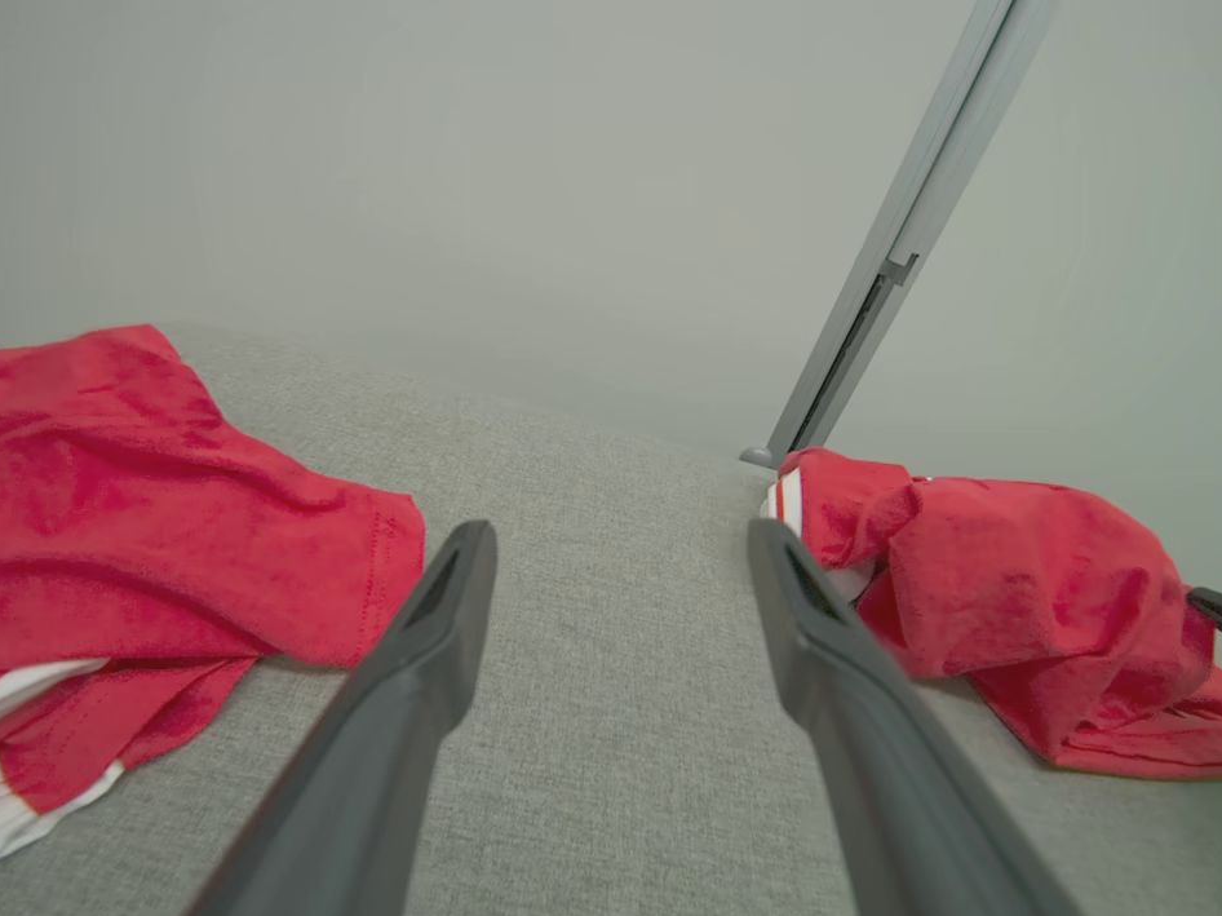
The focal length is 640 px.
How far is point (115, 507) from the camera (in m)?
0.181
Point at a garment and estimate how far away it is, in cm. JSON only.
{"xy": [1036, 607], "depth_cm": 24.7}
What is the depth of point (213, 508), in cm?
19.3
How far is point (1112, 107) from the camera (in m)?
0.585
